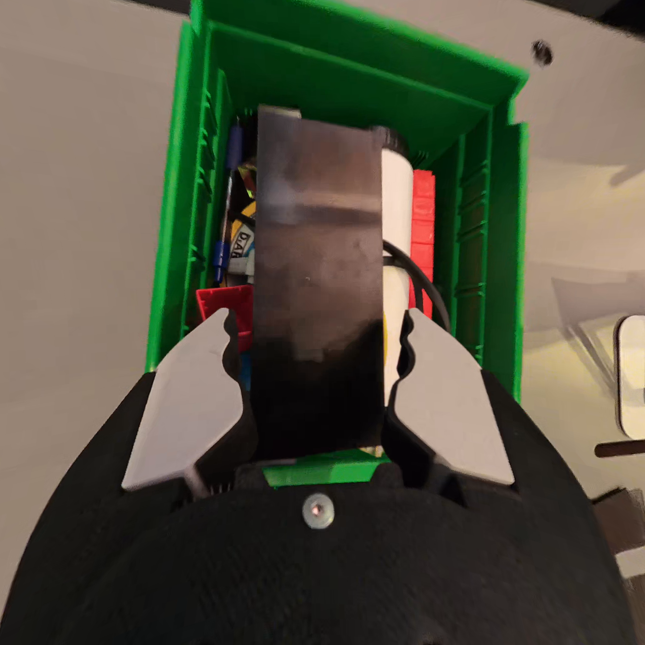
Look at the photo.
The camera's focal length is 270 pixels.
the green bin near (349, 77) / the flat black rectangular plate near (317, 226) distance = 0.121 metres
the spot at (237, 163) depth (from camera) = 0.204 metres
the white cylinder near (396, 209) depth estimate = 0.189 metres
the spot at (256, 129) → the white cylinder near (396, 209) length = 0.129 metres
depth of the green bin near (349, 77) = 0.185 metres
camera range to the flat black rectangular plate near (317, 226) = 0.152 metres
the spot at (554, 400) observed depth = 0.345 metres
